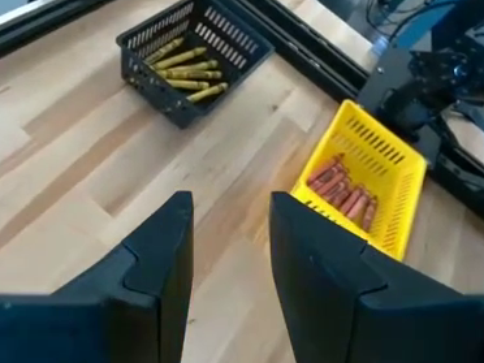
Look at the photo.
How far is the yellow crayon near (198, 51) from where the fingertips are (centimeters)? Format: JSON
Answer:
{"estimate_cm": 40.3}
